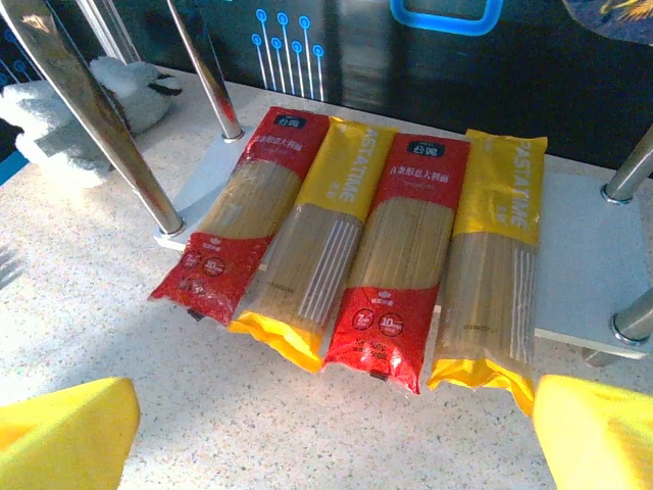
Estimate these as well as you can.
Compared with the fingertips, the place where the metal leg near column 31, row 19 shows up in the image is higher.
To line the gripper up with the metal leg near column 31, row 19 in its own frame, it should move 19.4 cm left and 9.2 cm up.
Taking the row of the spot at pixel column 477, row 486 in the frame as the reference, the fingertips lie above it.
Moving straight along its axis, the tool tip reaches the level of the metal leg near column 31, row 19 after 22.6 cm.
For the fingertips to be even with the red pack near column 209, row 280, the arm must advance 25.1 cm.
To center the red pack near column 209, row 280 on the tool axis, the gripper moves 11.2 cm left and 11.7 cm down.
